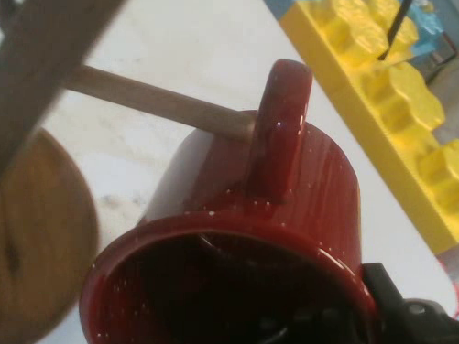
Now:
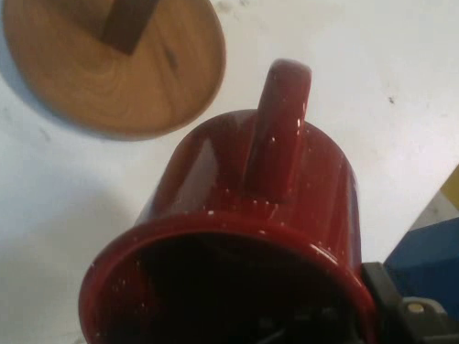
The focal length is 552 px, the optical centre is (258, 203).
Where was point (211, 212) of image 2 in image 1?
moved
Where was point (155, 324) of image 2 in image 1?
moved
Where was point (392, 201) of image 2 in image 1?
out of view
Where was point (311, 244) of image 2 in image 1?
moved
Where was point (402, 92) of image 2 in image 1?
hidden
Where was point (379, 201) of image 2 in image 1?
out of view
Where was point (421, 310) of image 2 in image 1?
on the gripper
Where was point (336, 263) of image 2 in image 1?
moved
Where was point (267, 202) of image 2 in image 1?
moved
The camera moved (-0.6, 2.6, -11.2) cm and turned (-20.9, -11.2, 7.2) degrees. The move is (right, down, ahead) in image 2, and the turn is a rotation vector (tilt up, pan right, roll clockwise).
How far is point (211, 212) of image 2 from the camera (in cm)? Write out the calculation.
Same point in image 1: it moved, so can't triangulate
Estimated depth ≈ 13.7 cm
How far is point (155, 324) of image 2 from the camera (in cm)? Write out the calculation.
Same point in image 1: it moved, so can't triangulate
Estimated depth ≈ 19.7 cm
